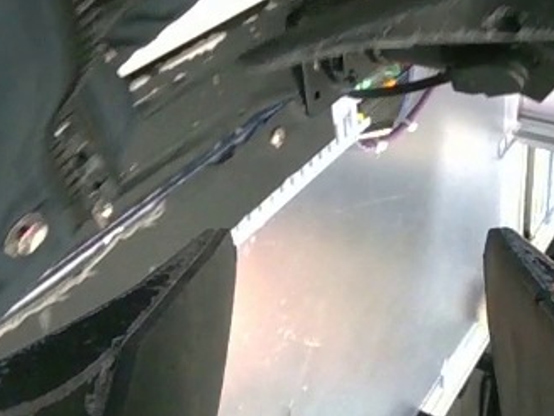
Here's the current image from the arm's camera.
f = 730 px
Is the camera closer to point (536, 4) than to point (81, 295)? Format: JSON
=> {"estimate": true}
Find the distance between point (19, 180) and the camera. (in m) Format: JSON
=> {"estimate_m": 0.190}
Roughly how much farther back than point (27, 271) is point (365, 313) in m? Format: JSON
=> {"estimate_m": 0.410}
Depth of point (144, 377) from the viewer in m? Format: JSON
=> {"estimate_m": 0.092}
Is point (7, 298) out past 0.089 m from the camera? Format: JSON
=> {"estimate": true}
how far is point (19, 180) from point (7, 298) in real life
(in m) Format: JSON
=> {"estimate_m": 0.037}
